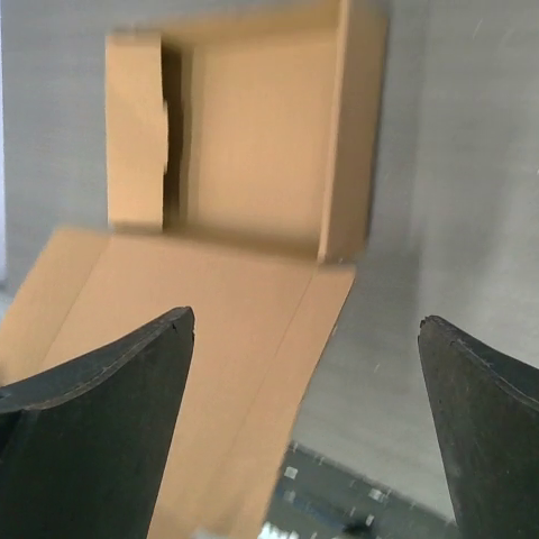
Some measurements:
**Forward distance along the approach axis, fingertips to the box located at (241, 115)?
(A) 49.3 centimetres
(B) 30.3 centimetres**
(B) 30.3 centimetres

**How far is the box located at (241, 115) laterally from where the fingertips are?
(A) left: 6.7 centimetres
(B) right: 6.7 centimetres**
(A) left: 6.7 centimetres

